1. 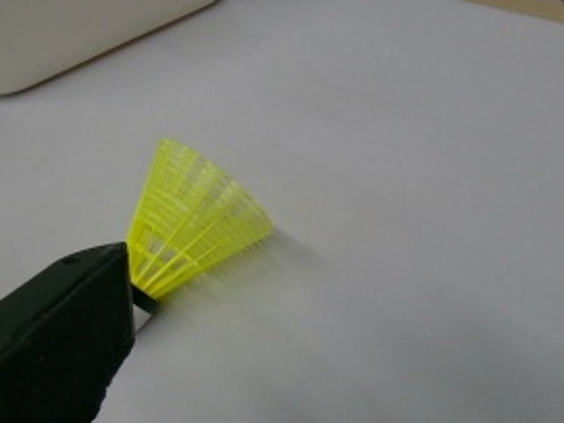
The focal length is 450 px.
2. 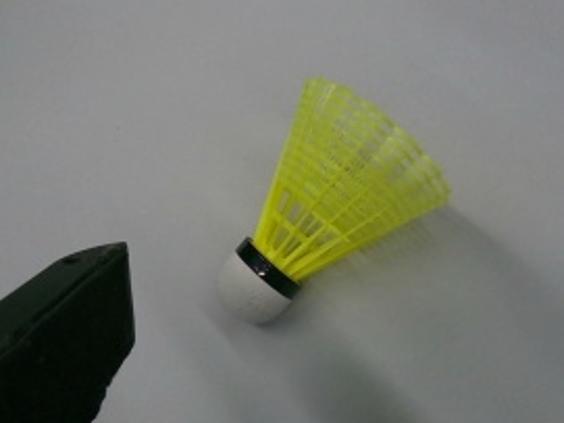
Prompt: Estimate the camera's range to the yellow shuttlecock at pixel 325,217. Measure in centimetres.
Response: 14.7 centimetres

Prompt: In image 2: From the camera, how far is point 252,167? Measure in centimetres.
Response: 19.7 centimetres

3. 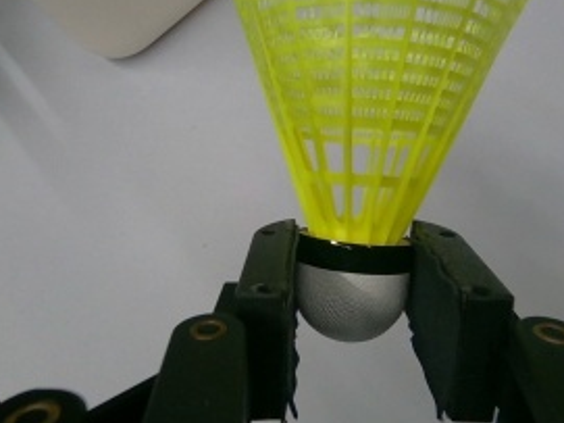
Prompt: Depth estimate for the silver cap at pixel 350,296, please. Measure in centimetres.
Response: 8.3 centimetres

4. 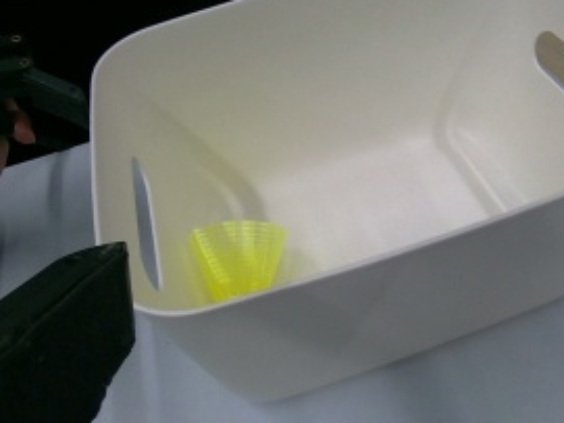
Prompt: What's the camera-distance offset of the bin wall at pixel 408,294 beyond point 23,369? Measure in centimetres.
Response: 12.0 centimetres

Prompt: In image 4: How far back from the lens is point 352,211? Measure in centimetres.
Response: 33.8 centimetres

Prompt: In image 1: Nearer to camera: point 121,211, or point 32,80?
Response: Point 121,211

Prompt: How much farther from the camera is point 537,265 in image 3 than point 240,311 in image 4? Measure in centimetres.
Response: 4.1 centimetres

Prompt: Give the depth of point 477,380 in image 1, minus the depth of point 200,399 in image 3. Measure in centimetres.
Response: 10.6 centimetres

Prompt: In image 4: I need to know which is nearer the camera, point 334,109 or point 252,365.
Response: Point 252,365

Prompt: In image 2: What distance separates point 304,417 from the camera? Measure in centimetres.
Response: 14.8 centimetres

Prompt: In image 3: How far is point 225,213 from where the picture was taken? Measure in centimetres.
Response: 24.3 centimetres

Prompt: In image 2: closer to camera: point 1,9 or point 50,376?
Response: Point 50,376

